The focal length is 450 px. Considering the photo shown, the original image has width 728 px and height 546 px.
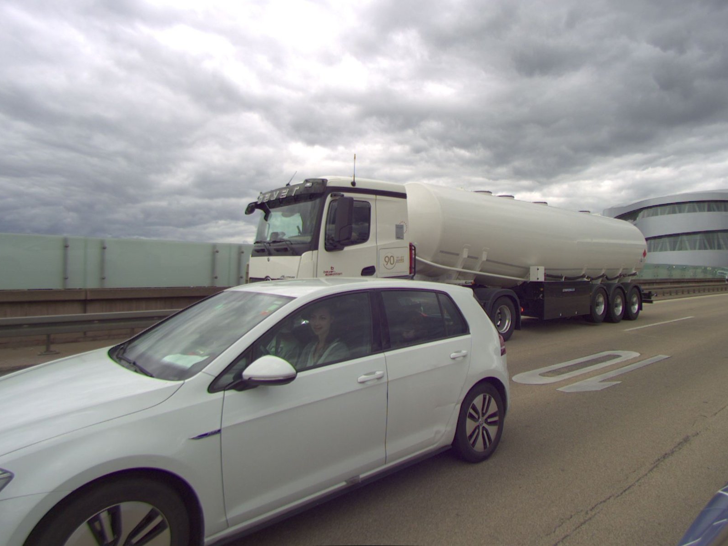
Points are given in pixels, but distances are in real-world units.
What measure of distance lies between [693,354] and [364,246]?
6.28 meters

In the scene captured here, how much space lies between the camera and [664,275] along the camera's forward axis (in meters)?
30.9

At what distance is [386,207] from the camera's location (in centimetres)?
786

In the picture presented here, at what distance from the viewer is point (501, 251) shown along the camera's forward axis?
403 inches

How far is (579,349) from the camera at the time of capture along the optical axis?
867 centimetres

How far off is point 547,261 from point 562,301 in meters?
1.04

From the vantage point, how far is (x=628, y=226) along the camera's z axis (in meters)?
14.6

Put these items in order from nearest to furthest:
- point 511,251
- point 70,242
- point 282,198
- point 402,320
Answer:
point 402,320, point 282,198, point 70,242, point 511,251

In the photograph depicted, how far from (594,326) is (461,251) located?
18.1ft

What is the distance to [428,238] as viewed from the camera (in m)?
9.37

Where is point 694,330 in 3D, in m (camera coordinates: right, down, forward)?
(8.47, 1.42, 11.48)

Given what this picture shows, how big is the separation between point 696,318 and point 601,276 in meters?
3.85

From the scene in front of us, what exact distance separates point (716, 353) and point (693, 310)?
36.5ft

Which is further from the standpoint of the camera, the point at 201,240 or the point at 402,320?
the point at 201,240

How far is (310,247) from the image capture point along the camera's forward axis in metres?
7.13

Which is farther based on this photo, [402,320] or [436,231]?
[436,231]

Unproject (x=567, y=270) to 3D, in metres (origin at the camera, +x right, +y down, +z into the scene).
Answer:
(5.46, -0.08, 12.08)

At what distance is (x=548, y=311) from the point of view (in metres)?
11.1

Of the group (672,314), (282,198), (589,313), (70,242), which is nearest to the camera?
(282,198)

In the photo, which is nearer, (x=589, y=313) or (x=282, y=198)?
(x=282, y=198)

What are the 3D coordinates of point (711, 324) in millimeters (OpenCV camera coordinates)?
(9949, 1416, 12811)

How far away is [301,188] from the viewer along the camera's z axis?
308 inches

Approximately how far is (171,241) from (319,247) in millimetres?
4691
